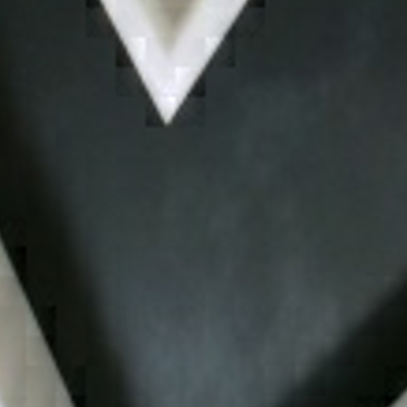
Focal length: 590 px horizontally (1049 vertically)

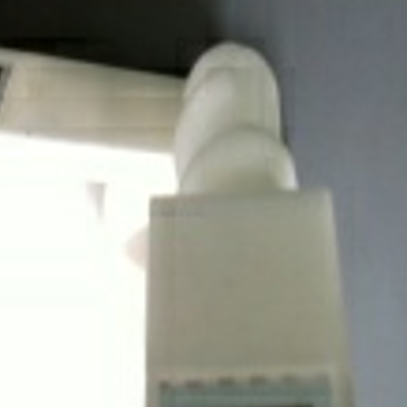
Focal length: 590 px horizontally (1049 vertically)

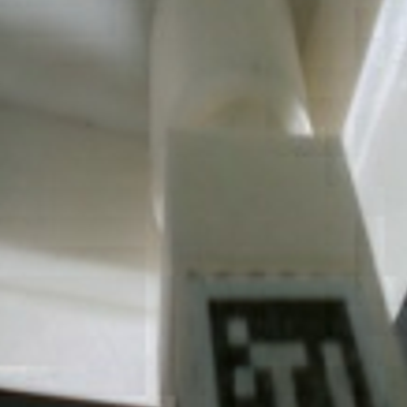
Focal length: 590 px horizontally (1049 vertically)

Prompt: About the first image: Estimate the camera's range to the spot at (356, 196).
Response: The depth of the spot at (356, 196) is 6.4 in.

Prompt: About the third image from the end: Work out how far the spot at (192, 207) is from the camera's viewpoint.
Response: From where the picture was taken, the spot at (192, 207) is about 6.5 in away.

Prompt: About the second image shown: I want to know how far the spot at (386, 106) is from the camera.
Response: Looking through the camera, the spot at (386, 106) is about 7.7 in away.

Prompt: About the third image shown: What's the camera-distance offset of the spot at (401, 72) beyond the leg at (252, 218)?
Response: The spot at (401, 72) is farther from the camera than the leg at (252, 218) by 1.1 in.

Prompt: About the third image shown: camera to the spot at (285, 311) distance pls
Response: The spot at (285, 311) sits 3.0 in from the camera.

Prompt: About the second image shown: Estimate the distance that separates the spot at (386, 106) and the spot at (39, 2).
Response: The 3D distance between the spot at (386, 106) and the spot at (39, 2) comes to 4.4 in.

